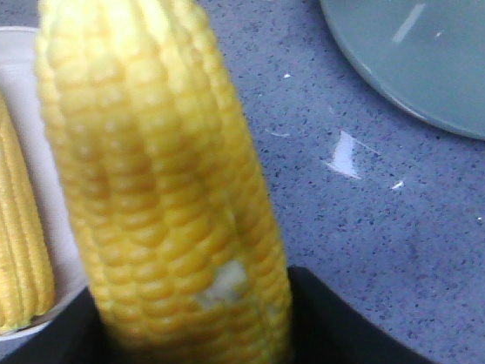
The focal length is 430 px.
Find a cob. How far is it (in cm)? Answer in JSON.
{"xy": [177, 232], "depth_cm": 8.1}
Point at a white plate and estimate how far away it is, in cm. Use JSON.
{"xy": [4, 50], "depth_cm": 29.0}
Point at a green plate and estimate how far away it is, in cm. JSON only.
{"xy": [421, 51], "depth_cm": 28.7}
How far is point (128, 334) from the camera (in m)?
0.088
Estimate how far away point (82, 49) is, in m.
0.075
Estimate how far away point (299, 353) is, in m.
0.103
